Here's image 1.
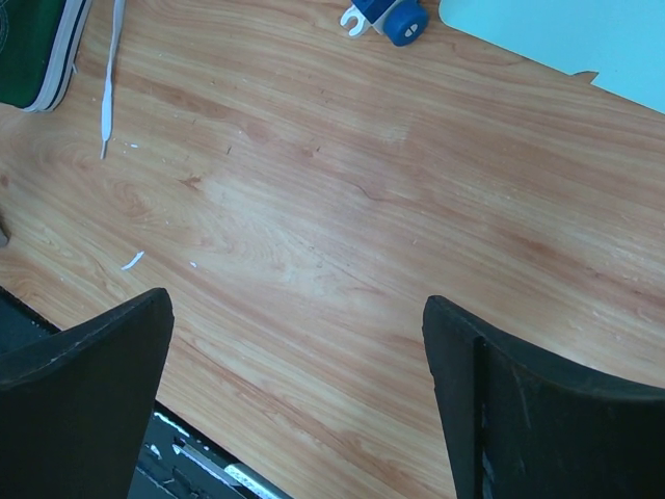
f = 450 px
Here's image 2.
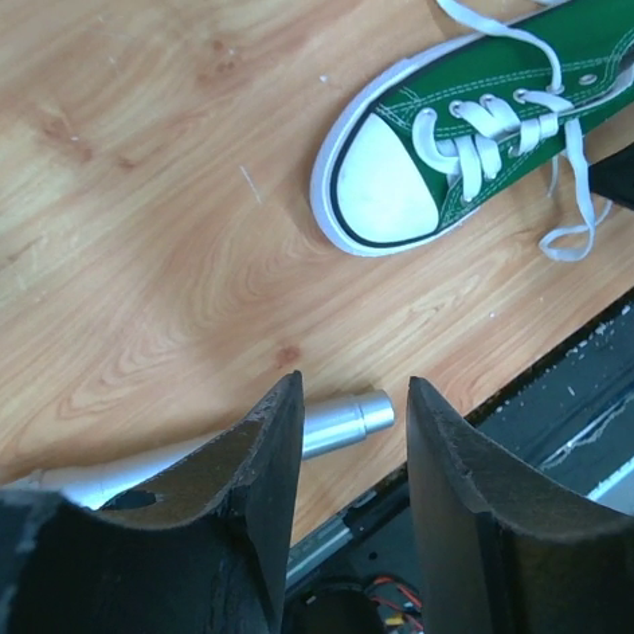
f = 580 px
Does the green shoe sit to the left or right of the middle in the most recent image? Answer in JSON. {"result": "right"}
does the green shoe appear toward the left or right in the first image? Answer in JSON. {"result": "left"}
